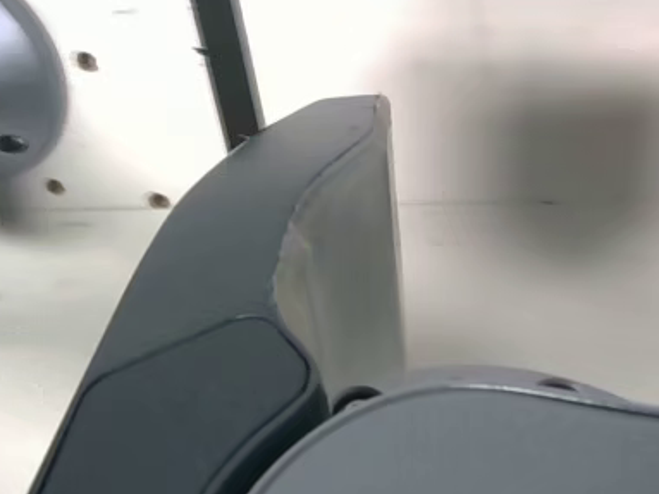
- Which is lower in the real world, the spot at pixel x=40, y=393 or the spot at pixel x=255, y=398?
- The spot at pixel x=40, y=393 is lower.
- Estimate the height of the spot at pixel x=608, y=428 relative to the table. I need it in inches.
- Its height is 8.2 inches.
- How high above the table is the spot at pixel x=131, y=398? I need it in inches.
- It's 8.1 inches up.
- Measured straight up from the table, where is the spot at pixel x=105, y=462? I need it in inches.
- It's 8.3 inches up.
